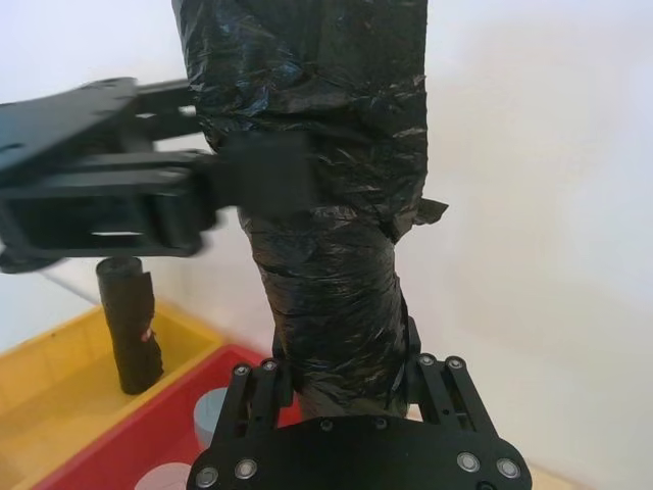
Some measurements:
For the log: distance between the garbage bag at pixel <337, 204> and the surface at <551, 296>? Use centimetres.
roughly 25.4 centimetres
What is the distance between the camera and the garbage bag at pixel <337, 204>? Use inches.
roughly 4.4 inches
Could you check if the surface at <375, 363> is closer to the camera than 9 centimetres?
nope
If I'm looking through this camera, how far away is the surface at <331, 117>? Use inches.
roughly 3.8 inches
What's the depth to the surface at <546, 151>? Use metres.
roughly 0.270 metres
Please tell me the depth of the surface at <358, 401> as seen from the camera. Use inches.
roughly 5.8 inches
